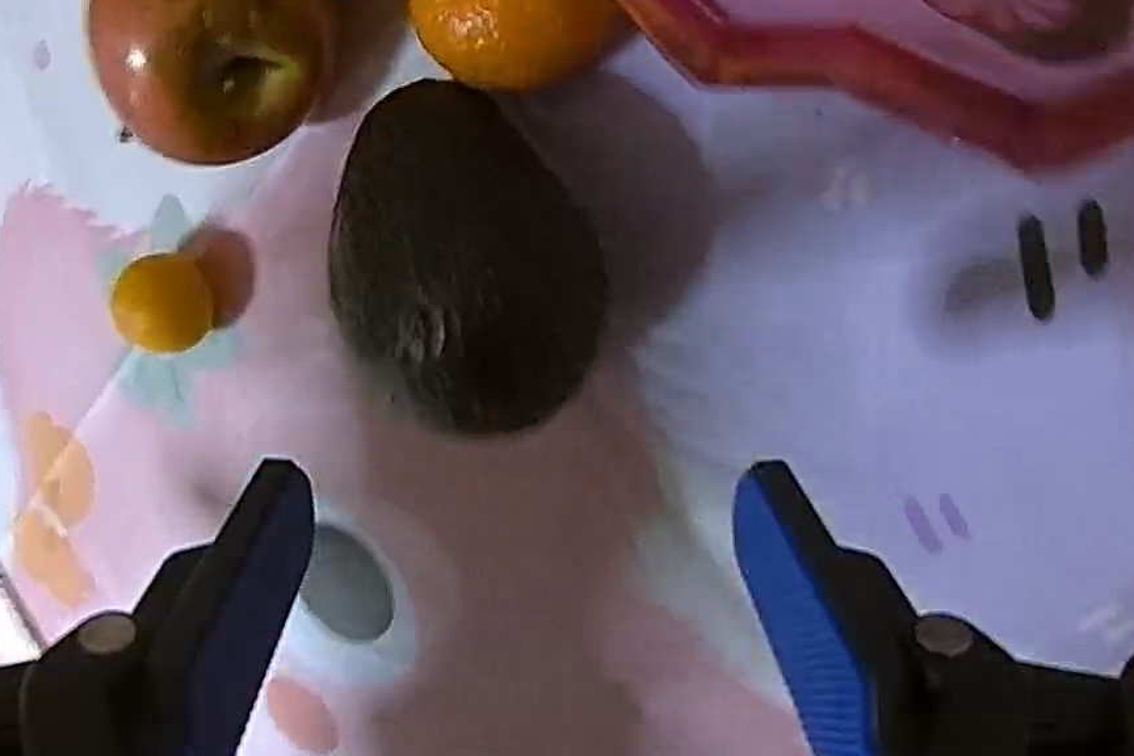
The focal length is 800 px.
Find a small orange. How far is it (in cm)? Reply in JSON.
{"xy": [159, 299], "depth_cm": 21.9}
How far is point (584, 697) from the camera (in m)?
0.199
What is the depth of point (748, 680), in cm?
17.9
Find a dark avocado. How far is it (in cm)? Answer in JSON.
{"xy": [467, 264], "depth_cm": 14.6}
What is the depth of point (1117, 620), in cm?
13.8
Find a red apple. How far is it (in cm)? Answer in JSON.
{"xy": [204, 32], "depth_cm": 16.2}
